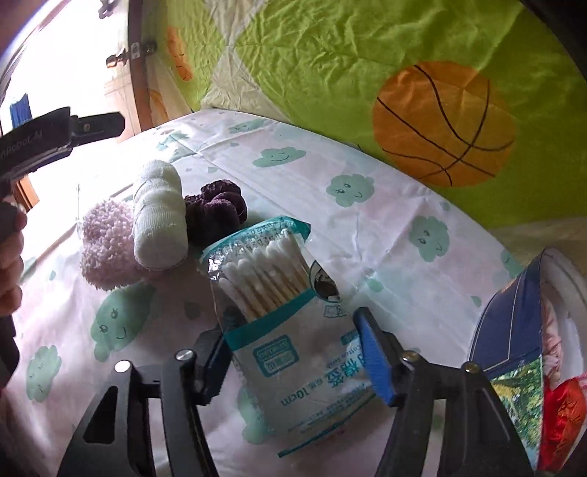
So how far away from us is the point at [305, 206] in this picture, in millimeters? 195mm
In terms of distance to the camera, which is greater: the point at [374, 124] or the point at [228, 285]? The point at [374, 124]
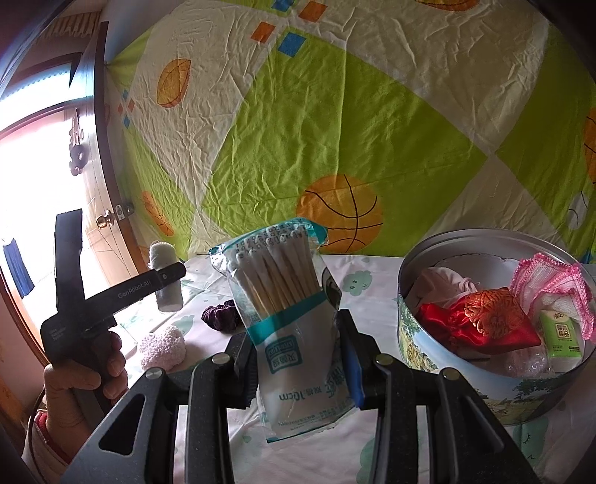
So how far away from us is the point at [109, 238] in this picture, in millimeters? 707mm
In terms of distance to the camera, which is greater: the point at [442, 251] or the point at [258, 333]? The point at [442, 251]
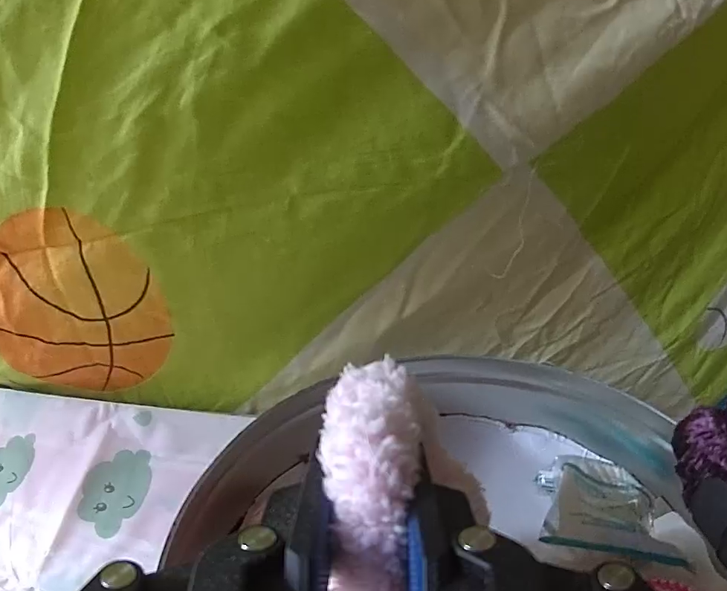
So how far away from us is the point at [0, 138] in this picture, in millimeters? 167mm
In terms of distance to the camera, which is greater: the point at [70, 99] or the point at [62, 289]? The point at [62, 289]
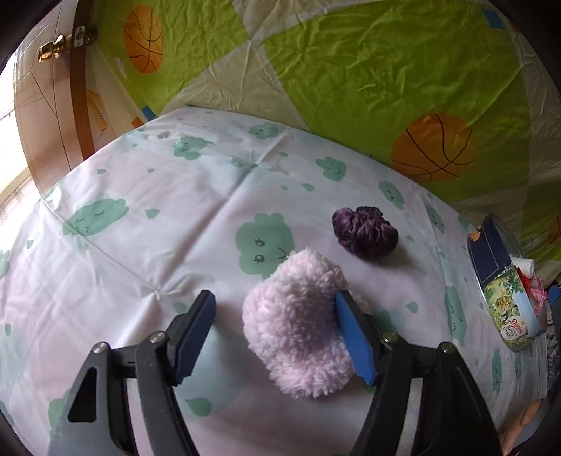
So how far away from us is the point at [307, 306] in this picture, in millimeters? 102mm
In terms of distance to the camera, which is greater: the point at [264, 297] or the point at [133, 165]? The point at [133, 165]
